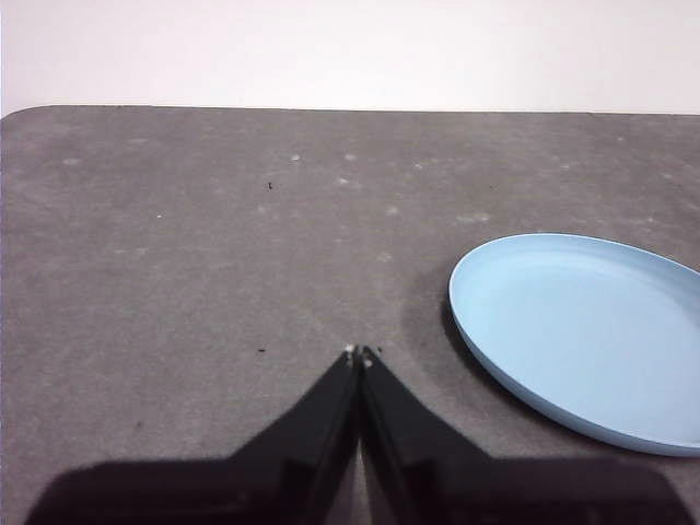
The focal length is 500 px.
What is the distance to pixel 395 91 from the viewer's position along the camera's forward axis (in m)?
0.756

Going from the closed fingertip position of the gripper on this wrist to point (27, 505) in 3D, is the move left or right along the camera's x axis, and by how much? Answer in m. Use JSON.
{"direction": "left", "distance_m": 0.144}

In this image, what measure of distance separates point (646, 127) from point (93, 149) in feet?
2.511

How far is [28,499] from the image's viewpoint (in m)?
0.218

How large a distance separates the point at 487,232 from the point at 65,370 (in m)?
0.342

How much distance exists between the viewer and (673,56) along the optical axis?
778mm

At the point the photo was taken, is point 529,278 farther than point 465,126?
No

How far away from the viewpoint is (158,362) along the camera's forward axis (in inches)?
11.48

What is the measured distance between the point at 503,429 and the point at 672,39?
772 mm

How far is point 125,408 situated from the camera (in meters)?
0.262

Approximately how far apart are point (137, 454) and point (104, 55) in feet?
2.052

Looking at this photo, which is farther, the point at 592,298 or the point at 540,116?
the point at 540,116

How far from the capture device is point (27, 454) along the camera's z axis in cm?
23.6

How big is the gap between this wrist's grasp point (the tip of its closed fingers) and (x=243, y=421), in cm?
15.1

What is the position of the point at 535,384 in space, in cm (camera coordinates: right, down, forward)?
(10.3, 7.1, 29.0)

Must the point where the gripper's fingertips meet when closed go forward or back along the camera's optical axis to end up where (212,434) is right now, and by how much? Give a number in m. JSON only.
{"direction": "forward", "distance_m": 0.119}

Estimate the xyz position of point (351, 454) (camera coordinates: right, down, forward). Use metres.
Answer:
(-0.001, 0.043, 0.111)

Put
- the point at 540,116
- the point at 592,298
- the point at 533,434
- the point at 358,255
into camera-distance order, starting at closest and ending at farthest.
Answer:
the point at 533,434 < the point at 592,298 < the point at 358,255 < the point at 540,116

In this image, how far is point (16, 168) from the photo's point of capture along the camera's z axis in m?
0.510

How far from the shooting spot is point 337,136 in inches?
25.70

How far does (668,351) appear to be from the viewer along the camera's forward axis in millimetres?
318

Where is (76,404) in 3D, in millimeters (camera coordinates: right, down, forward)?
(-148, 74, 263)

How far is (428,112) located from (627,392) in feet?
1.866

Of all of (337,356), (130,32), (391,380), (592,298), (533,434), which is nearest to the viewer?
(391,380)

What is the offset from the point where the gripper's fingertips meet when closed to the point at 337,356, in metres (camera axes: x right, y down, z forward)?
(-0.013, 0.030, 0.173)

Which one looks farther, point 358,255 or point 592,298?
point 358,255

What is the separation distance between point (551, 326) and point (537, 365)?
4.3cm
